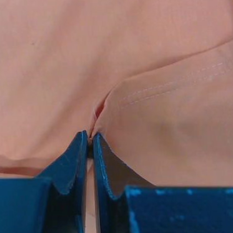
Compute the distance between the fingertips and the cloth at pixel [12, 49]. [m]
0.104

